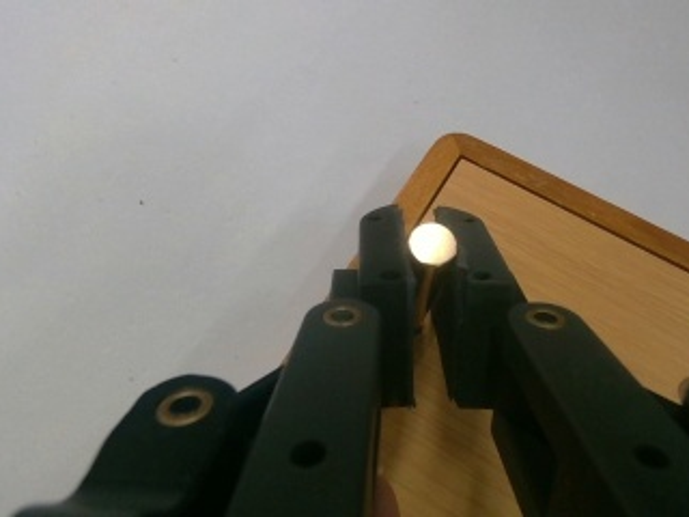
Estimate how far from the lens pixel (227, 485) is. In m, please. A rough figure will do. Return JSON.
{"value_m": 0.06}

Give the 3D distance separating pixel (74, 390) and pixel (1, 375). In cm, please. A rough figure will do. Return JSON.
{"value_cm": 2}

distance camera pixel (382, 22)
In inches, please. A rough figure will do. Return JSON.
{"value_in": 8}

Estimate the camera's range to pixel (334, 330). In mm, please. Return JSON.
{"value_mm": 74}

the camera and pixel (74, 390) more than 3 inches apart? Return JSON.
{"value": true}

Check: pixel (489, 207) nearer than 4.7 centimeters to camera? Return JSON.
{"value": false}

